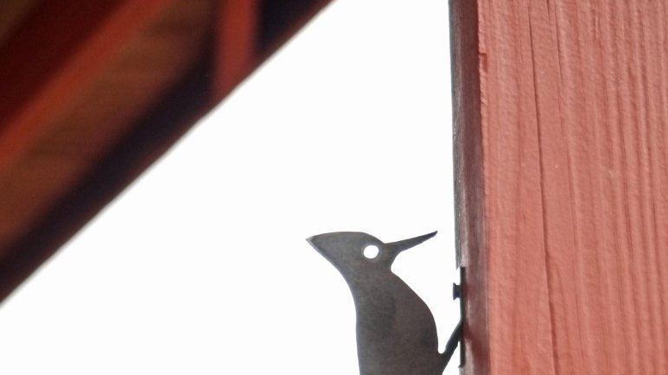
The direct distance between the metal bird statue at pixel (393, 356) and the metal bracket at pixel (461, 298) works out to 6 cm.
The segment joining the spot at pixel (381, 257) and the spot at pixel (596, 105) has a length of 18 cm.
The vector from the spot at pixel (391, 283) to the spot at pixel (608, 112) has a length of 18 cm.
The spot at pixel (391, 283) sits 114 cm from the camera.
